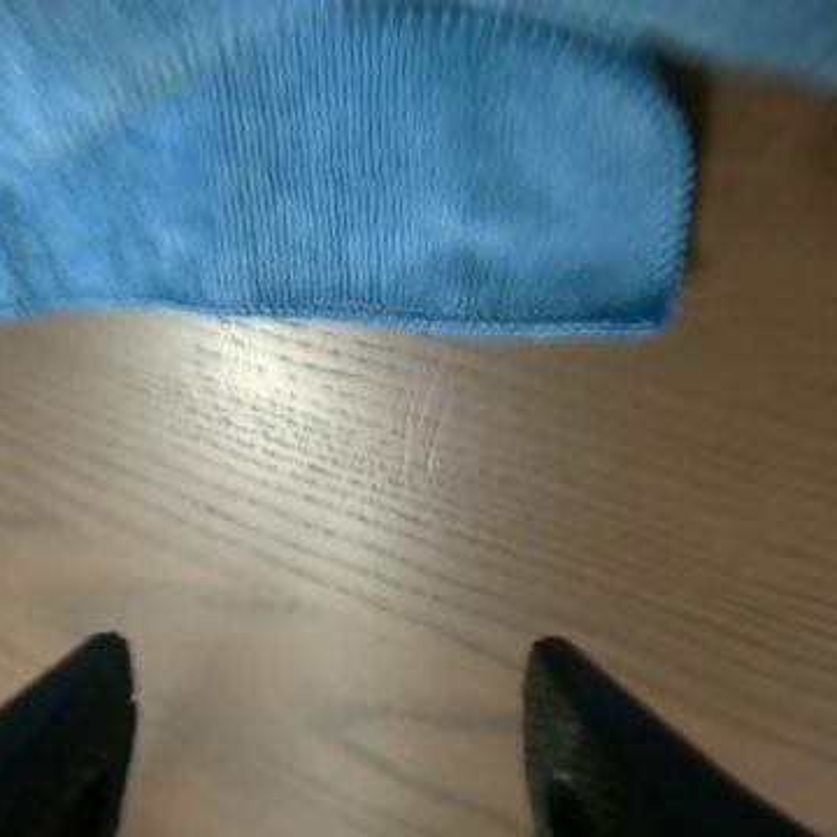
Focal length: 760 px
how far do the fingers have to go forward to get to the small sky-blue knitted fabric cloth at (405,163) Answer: About 9.4cm.
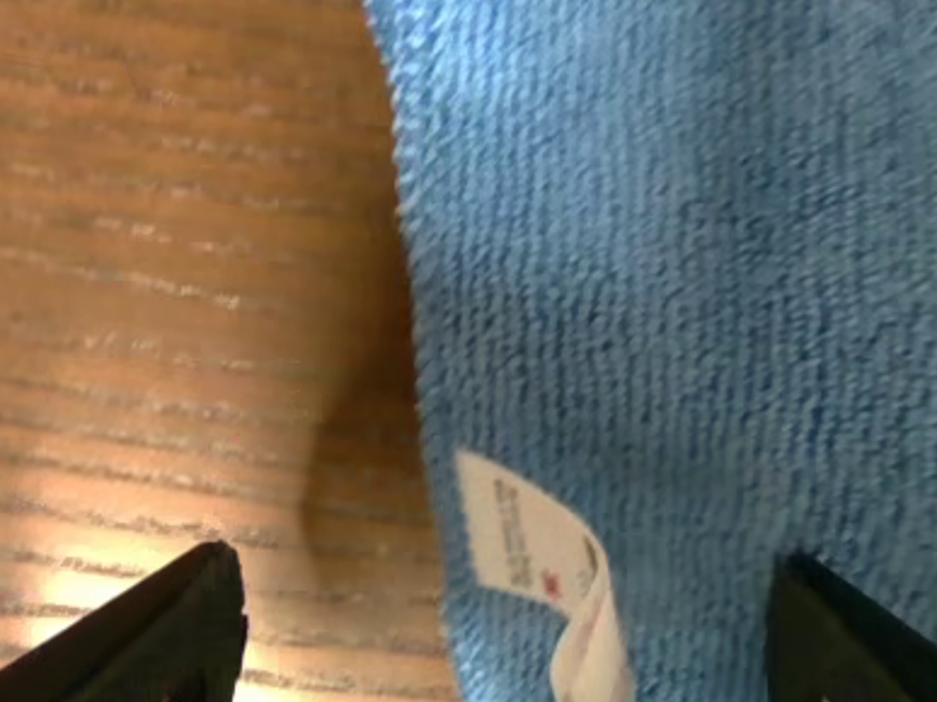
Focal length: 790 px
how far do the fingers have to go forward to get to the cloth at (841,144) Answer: About 2.7cm.
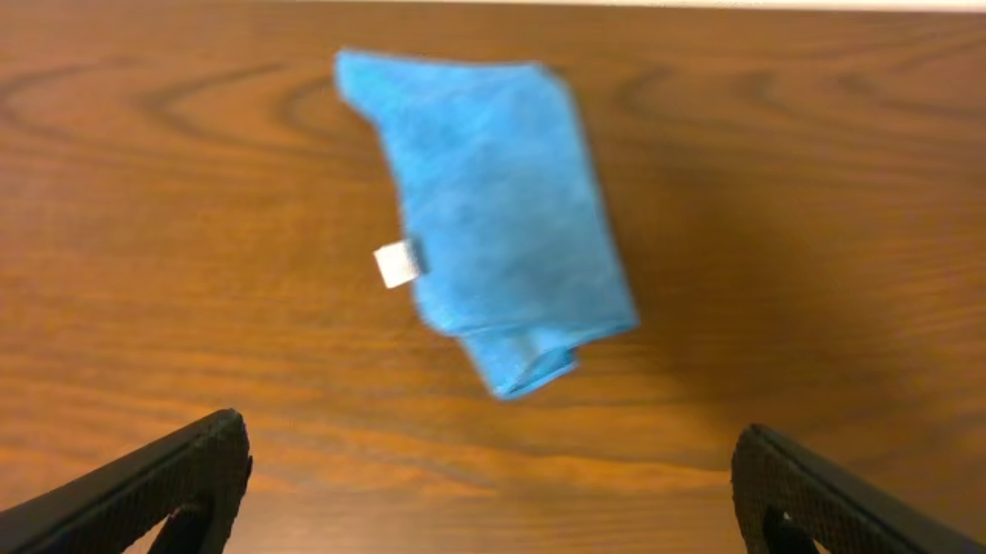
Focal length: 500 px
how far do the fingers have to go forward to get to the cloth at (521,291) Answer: About 19.7cm.
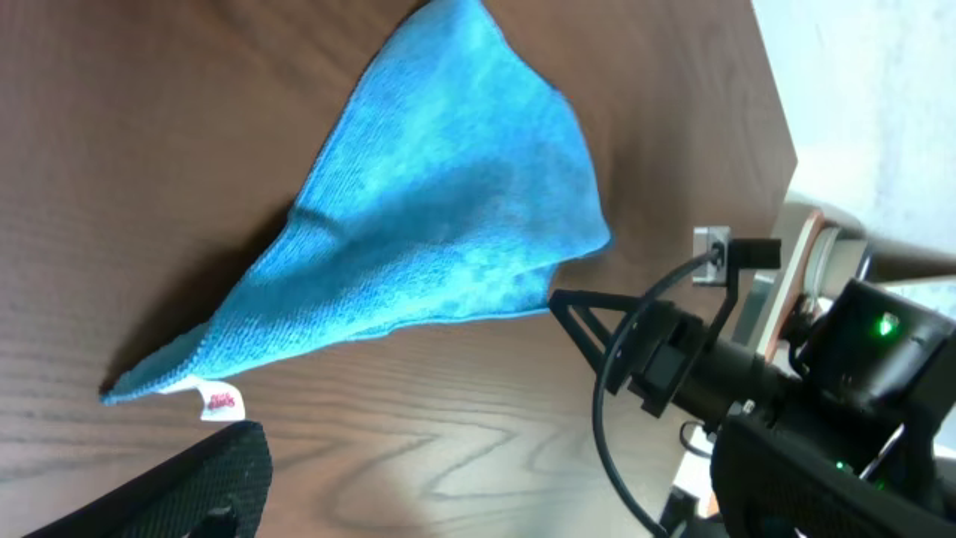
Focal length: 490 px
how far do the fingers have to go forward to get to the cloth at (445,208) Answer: About 18.8cm.
